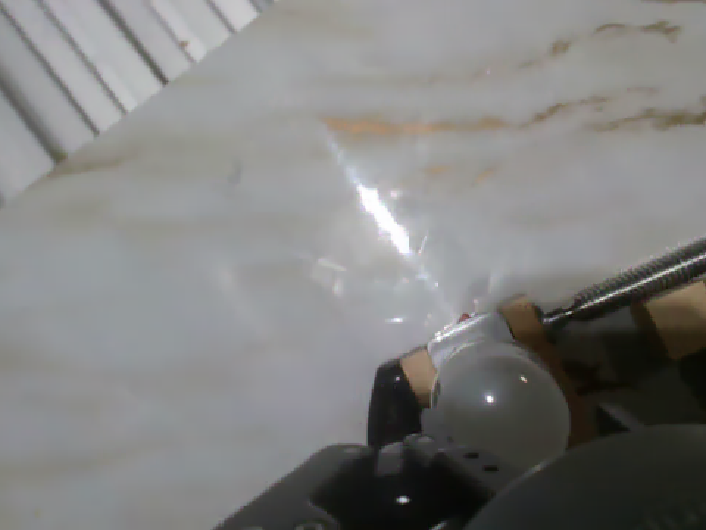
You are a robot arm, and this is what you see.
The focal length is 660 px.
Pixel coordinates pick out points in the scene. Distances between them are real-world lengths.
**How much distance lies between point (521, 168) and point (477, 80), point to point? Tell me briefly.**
Roughly 5.1 centimetres.

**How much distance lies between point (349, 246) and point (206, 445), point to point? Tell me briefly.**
Roughly 12.9 centimetres.

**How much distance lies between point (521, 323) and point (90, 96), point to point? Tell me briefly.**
Roughly 25.5 centimetres.

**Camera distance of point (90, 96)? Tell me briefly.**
Close to 36.9 centimetres.

